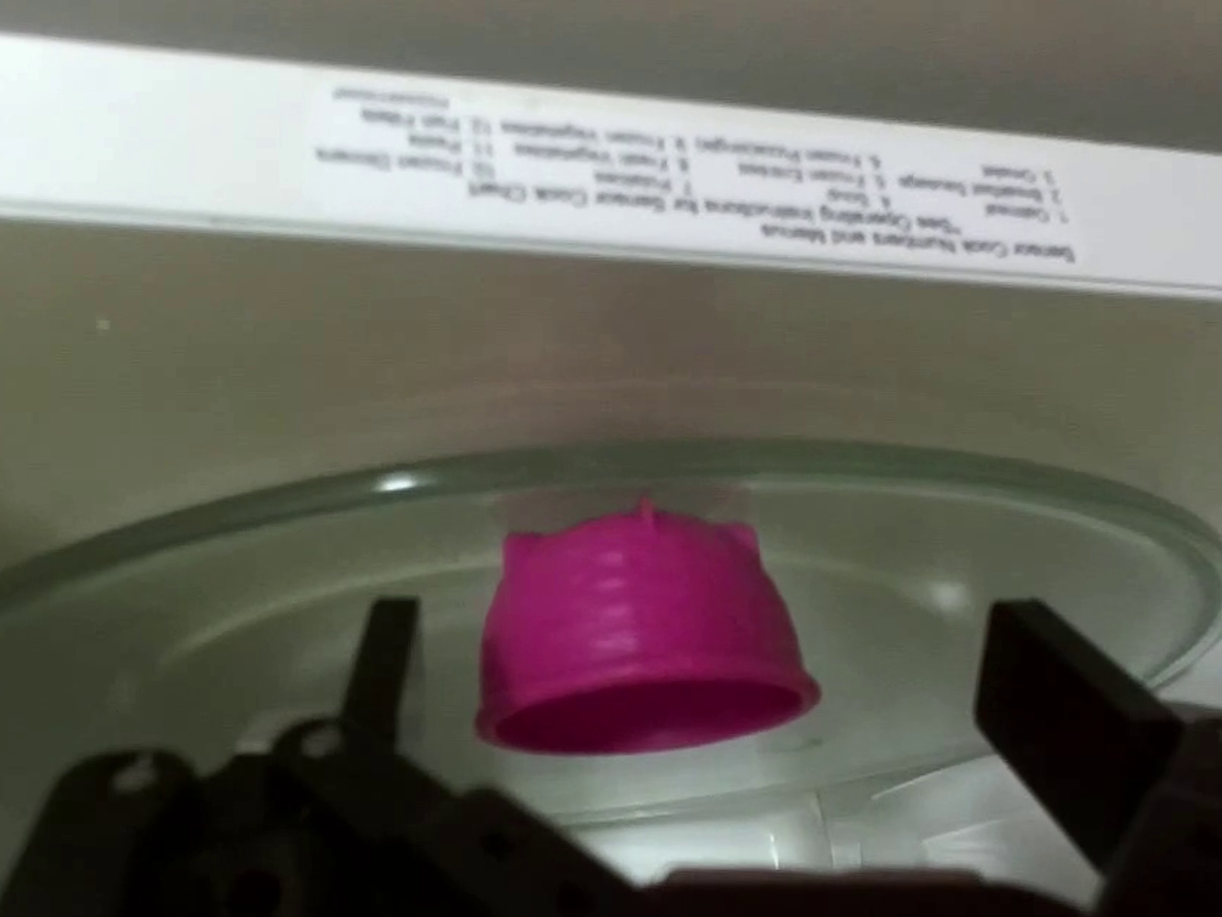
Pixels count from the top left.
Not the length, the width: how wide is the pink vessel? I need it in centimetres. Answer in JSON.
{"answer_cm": 5.3}
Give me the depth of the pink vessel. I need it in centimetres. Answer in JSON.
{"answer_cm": 16.5}
